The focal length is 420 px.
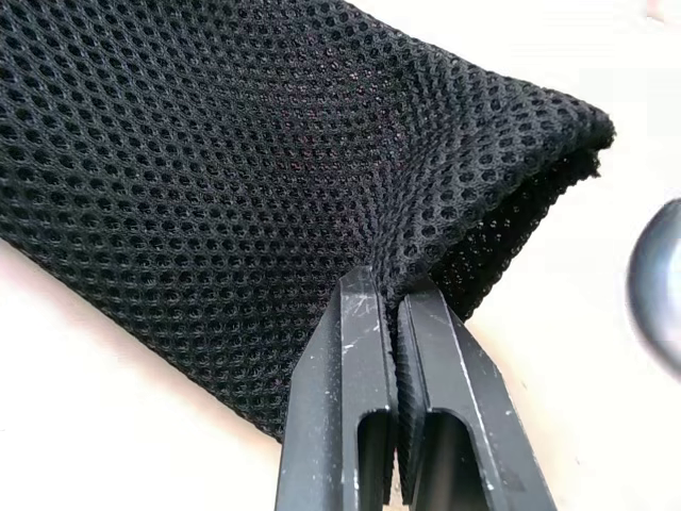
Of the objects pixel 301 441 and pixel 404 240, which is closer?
pixel 301 441

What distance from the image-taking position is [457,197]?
2.81 inches

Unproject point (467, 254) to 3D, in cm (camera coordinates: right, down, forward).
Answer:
(2.7, -0.1, 9.0)

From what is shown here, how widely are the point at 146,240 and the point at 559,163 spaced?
0.089m

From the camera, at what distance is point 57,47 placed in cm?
9.8

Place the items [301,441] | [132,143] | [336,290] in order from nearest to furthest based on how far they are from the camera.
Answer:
[301,441] < [336,290] < [132,143]

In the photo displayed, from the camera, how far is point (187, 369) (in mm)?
98

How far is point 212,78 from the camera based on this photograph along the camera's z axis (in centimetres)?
11.4

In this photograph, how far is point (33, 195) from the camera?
0.290ft

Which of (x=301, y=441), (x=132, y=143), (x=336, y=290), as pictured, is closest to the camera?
(x=301, y=441)

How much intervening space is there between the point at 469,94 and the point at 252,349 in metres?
0.076

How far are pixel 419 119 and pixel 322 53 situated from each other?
0.119ft

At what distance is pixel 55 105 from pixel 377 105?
0.076 m

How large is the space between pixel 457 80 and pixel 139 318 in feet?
0.292

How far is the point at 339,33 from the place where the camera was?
0.373ft

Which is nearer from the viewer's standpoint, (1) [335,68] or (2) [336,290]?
(2) [336,290]

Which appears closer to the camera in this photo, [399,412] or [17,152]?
[399,412]

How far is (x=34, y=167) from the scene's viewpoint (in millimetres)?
88

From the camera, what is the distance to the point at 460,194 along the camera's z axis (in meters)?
0.071

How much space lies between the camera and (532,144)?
7.1 cm

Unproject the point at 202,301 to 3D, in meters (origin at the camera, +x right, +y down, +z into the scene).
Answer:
(-0.032, 0.010, 0.097)

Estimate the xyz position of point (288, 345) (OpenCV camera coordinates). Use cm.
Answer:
(-1.3, 2.2, 10.3)

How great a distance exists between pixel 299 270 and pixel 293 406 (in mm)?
55
